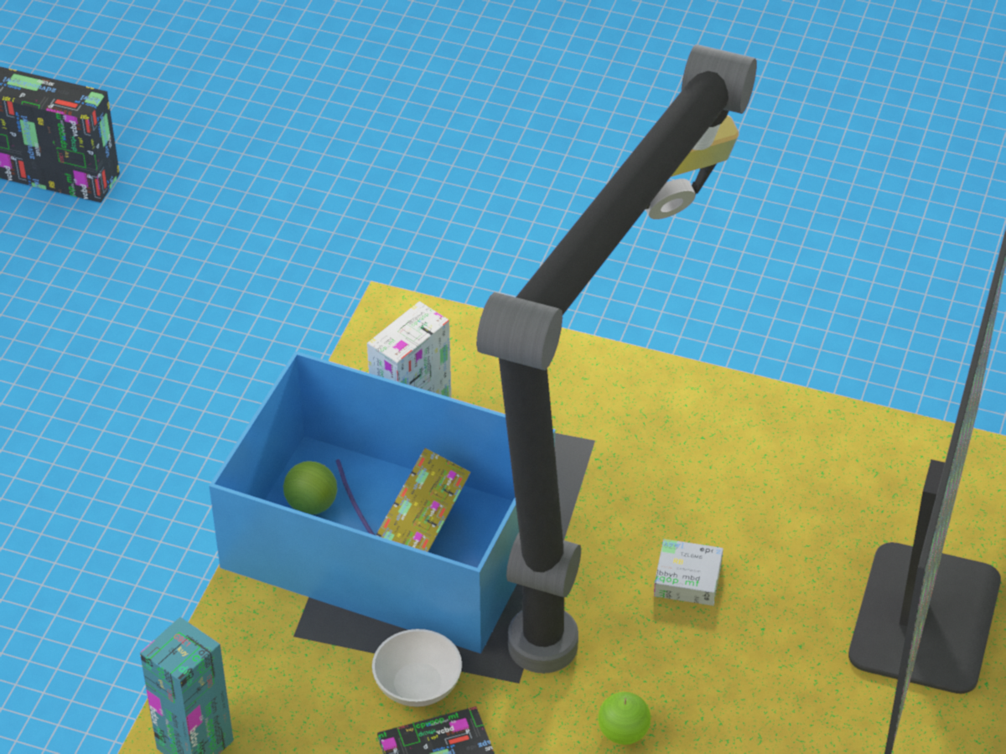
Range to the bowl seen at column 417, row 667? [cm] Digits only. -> 338
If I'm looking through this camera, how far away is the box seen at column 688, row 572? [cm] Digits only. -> 345
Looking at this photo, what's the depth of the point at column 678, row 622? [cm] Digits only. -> 343
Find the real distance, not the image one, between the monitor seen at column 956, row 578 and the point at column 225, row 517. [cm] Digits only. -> 97
